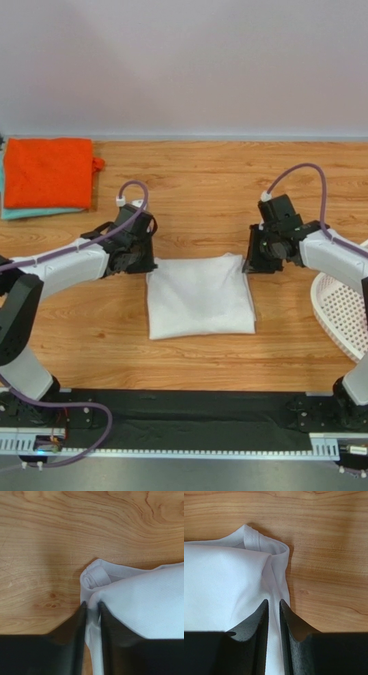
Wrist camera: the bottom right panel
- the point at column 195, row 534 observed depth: 18.7 cm.
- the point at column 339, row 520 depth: 13.2 cm.
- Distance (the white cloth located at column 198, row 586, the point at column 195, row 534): 6.0 cm.
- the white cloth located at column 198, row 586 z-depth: 18.9 cm.
